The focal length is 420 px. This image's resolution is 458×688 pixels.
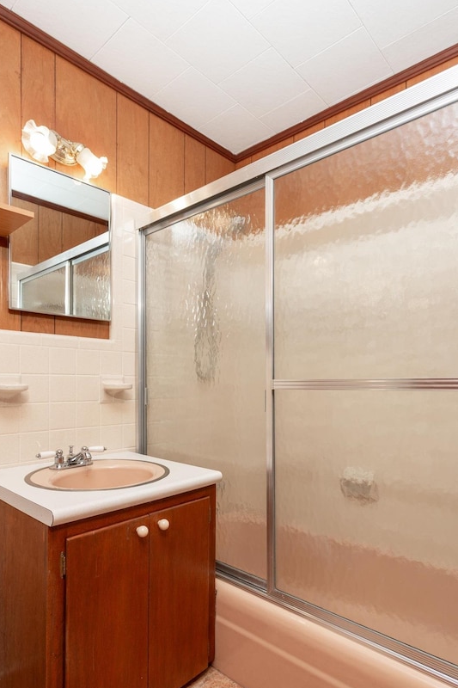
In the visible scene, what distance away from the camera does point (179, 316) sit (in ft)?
6.34

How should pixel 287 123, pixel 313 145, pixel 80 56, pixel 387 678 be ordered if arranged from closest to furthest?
pixel 387 678 → pixel 313 145 → pixel 80 56 → pixel 287 123

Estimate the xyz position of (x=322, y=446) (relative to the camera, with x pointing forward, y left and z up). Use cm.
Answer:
(136, -31, -34)

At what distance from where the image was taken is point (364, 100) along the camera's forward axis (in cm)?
215

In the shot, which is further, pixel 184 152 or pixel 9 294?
pixel 184 152

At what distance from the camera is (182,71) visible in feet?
6.53

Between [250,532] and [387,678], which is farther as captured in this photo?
[250,532]

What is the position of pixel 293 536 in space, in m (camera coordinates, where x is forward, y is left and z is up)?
(1.41, -0.22, -0.66)

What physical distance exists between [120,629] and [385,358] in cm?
109

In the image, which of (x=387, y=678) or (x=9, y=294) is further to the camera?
(x=9, y=294)

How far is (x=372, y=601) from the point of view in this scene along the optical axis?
47.8 inches

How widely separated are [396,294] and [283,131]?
1619 mm

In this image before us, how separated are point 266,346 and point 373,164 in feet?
2.17

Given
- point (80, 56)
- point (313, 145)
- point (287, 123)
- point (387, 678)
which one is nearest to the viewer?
point (387, 678)

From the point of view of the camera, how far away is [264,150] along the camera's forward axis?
2597 mm

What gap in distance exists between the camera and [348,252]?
135cm

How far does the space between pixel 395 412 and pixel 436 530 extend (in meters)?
0.33

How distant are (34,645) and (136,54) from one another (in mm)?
2203

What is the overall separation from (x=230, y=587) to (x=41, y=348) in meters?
1.17

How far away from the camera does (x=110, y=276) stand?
1.96m

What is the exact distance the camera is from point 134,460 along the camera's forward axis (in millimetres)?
1684

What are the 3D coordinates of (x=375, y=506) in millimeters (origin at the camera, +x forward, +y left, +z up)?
(1233, -435, -481)

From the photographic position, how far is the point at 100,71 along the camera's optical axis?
1957 mm
